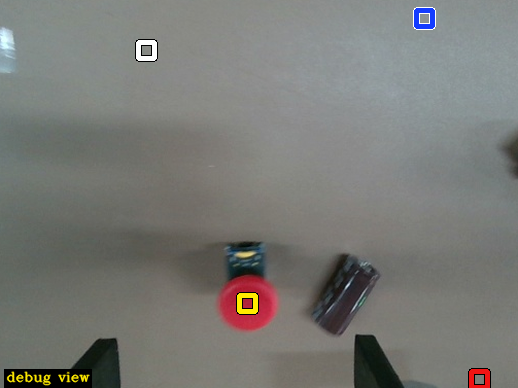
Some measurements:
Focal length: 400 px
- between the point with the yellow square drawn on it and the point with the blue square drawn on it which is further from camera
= point with the blue square drawn on it
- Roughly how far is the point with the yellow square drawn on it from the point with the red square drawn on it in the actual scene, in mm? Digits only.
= 266
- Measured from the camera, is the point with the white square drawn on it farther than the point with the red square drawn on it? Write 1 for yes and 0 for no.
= 0
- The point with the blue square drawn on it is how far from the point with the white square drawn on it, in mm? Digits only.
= 207
